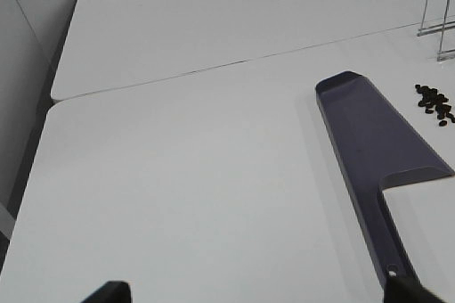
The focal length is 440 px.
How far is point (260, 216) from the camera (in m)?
0.48
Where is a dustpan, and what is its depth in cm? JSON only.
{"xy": [376, 147], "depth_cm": 52.9}
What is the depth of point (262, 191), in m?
0.51
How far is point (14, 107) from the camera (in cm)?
69.8
